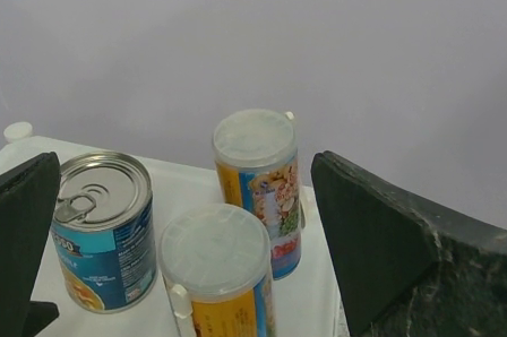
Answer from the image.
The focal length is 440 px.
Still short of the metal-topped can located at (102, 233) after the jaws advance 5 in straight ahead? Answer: no
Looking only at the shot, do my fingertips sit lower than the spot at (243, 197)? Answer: no
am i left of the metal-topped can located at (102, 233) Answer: no
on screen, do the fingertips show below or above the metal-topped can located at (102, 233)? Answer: above
